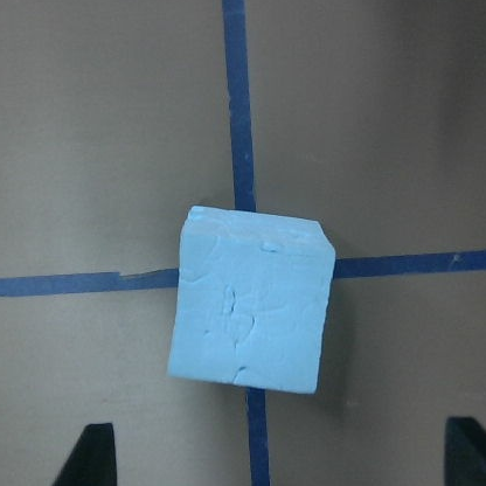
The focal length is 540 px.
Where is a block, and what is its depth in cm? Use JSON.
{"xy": [256, 271], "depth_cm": 20.4}
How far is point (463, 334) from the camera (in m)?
0.27
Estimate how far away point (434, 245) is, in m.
0.26
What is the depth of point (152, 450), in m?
0.29
